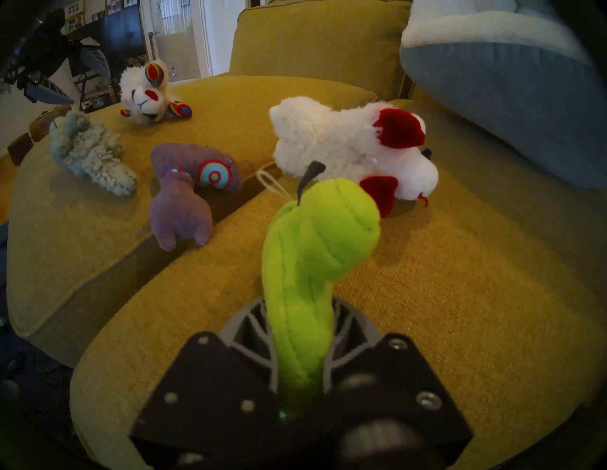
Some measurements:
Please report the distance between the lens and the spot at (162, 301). 0.139 m
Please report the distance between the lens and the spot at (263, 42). 0.643 m
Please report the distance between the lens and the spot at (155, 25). 2.415 m
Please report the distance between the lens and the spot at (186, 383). 0.058 m
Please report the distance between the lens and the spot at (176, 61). 2.796 m
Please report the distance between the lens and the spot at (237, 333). 0.083 m
